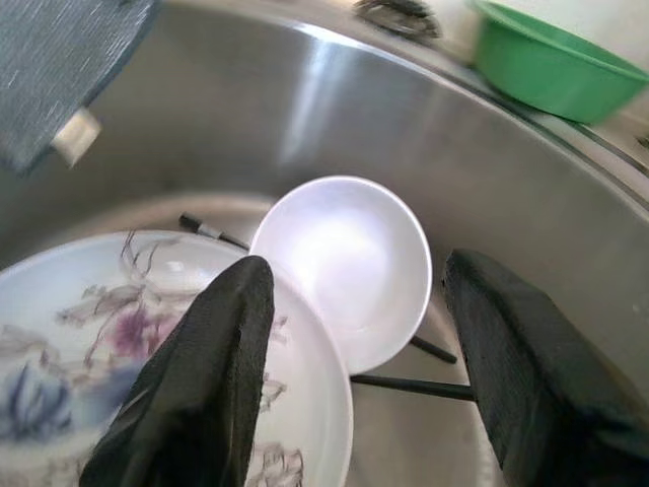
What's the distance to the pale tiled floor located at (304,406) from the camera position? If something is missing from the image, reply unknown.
unknown

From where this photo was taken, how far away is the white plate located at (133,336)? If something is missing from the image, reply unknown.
about 21.6 centimeters

